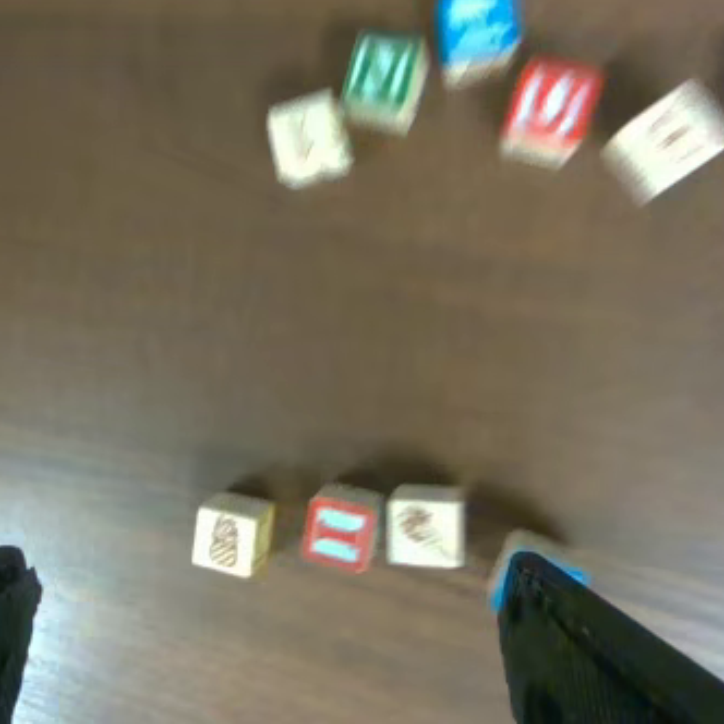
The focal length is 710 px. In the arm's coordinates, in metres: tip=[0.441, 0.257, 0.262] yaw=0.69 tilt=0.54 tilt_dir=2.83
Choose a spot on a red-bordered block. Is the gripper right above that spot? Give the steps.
Red-bordered block: at (561, 83)
Where the gripper would land: (429, 414)
Offset right in the image ≈ 0.057 m
Offset up in the image ≈ 0.145 m
Image right, in the arm's axes = (cos(yaw), sin(yaw)) = (cos(0.69), sin(0.69)) = (0.771, 0.637)
Image up, in the arm's axes = (-sin(yaw), cos(yaw)) = (-0.637, 0.771)
Move = offset right × image right + offset up × image up = 0.057 × (0.771, 0.637) + 0.145 × (-0.637, 0.771) = (-0.048, 0.148) m
Goal = tip + move = (0.441, 0.257) + (-0.048, 0.148) = (0.393, 0.405) m
Length of the move = √((-0.048)² + 0.148²) = 0.156 m
Lined up (within 0.02 m)? 0.156 ≥ 0.02, so no
